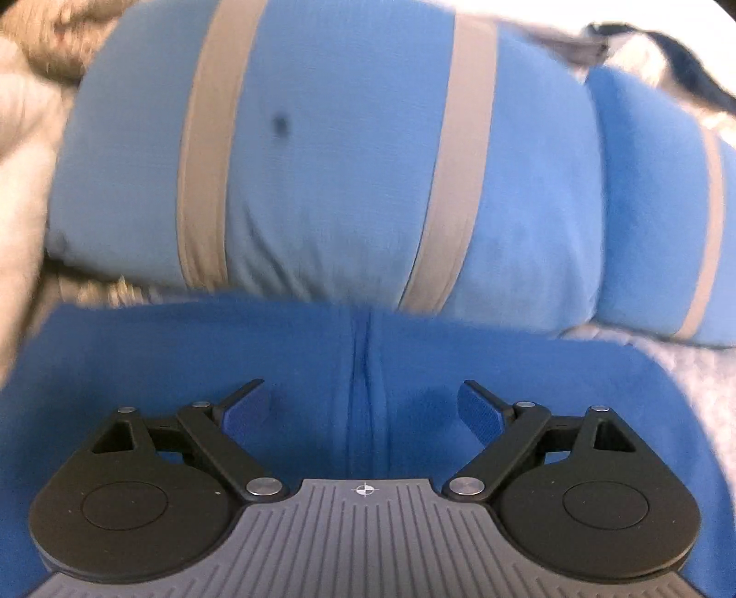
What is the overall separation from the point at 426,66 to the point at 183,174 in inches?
7.65

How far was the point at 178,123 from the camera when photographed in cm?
19.1

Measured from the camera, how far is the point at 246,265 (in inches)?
9.66

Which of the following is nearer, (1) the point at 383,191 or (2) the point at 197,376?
(2) the point at 197,376

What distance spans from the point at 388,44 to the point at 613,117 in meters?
0.243

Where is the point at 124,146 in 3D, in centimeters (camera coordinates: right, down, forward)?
(-18.6, -12.5, 18.9)

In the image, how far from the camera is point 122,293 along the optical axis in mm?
232

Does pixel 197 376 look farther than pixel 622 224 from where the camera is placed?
No

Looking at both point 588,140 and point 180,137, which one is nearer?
point 180,137

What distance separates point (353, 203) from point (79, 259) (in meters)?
0.244

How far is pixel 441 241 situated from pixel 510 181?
7.4cm

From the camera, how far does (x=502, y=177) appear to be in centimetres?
22.7

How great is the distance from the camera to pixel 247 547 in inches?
1.66

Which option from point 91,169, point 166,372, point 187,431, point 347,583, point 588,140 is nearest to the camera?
point 347,583

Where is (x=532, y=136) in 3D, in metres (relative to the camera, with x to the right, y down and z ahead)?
(0.134, -0.139, 0.223)

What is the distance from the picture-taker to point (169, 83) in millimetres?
179

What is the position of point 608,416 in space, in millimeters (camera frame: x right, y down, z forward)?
(70, 31, 76)

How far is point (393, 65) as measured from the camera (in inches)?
7.75

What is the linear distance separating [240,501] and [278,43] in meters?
0.265

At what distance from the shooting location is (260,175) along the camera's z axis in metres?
0.213

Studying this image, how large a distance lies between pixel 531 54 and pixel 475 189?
157 mm

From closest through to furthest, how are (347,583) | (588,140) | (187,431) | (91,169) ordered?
(347,583) < (187,431) < (91,169) < (588,140)

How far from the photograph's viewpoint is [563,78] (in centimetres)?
22.4
